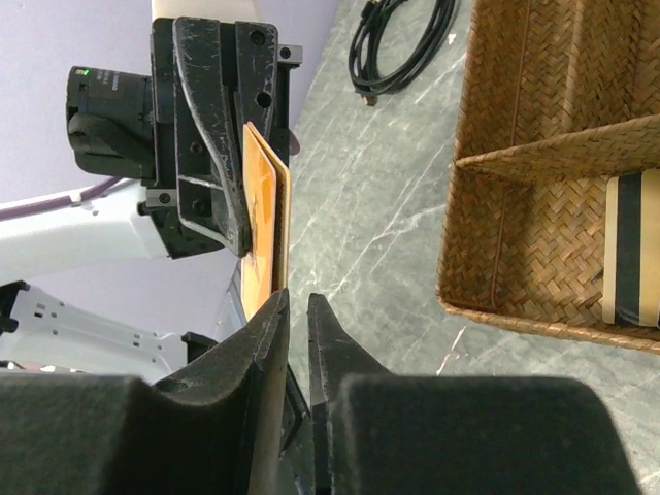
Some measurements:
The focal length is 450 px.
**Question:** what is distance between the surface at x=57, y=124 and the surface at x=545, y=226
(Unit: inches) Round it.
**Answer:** I'd say 26 inches.

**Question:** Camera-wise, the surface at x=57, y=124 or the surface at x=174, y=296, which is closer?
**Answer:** It looks like the surface at x=57, y=124 is nearer.

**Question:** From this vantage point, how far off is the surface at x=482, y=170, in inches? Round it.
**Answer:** Its depth is about 12 inches.

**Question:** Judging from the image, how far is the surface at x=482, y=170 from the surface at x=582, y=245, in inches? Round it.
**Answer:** Roughly 3 inches.

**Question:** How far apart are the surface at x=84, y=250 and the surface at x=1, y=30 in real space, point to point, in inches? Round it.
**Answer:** About 17 inches, straight-line.

